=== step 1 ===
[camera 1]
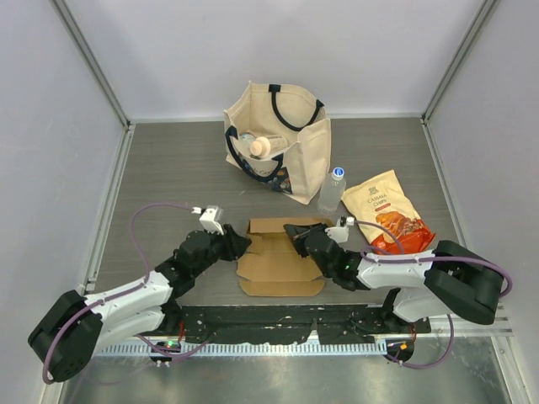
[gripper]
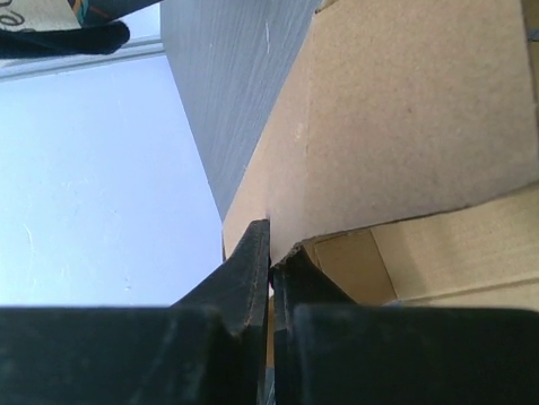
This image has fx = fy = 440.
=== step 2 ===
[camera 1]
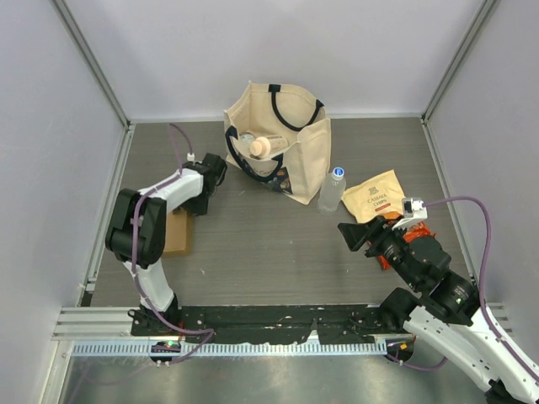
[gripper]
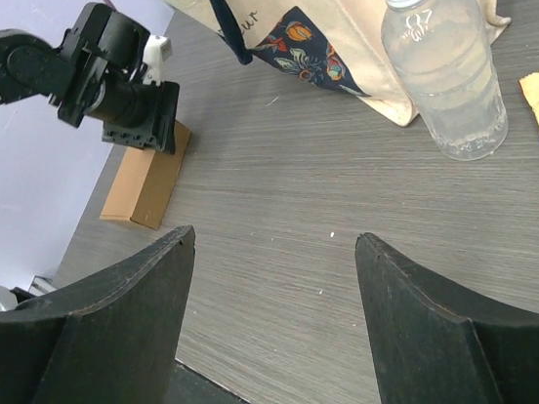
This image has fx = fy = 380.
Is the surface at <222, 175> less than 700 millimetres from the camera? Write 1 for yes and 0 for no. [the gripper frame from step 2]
1
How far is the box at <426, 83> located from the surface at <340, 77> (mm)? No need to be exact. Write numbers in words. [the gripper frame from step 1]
nineteen millimetres
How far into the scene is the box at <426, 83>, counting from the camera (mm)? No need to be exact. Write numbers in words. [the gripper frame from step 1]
sixty-five millimetres
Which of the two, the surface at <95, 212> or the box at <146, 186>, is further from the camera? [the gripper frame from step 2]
the surface at <95, 212>
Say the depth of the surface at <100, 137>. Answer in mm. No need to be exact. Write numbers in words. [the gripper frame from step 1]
seven hundred seventy-three millimetres
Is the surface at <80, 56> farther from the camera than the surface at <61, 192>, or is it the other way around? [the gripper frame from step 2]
the surface at <61, 192>
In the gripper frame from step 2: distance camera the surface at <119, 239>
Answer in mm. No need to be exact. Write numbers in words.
six hundred sixty-one millimetres
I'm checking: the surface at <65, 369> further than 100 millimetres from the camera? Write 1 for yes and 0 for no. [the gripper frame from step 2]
0
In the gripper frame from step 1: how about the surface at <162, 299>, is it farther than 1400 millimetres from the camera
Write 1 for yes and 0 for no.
0
